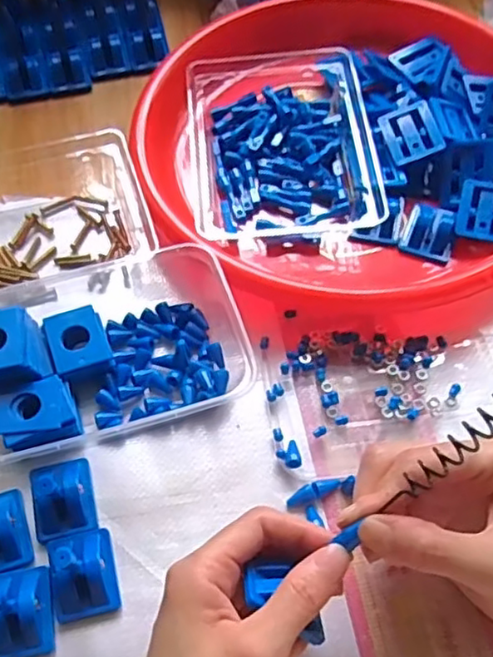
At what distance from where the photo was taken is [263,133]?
495 mm

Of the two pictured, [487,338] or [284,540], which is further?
[487,338]

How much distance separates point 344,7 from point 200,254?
27.6 centimetres

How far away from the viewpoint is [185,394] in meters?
0.379

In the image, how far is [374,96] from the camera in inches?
20.54

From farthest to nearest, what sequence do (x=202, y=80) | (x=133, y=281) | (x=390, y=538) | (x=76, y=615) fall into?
(x=202, y=80) > (x=133, y=281) > (x=76, y=615) > (x=390, y=538)

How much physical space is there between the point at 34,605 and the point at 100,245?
0.813 ft

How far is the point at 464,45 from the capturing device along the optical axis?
21.05 inches

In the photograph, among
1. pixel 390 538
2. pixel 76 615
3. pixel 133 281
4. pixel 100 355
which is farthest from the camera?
pixel 133 281

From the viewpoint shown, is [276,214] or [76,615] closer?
[76,615]

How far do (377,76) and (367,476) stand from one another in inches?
13.91

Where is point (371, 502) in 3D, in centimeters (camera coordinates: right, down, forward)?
(5.4, 7.6, 27.3)

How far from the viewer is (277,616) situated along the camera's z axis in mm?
242

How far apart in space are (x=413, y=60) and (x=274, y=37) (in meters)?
0.113

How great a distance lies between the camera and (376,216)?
42.5 centimetres

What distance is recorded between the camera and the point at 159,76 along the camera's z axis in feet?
1.627

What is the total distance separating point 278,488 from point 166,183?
23.4 centimetres

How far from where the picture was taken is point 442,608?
0.316m

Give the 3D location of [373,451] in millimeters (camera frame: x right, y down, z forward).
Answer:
(60, 59, 298)

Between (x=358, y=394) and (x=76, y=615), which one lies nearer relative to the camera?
(x=76, y=615)

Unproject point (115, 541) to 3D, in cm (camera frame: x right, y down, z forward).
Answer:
(-7.2, 11.7, 33.7)

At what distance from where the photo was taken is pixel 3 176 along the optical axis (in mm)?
500

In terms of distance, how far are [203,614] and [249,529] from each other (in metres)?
0.044
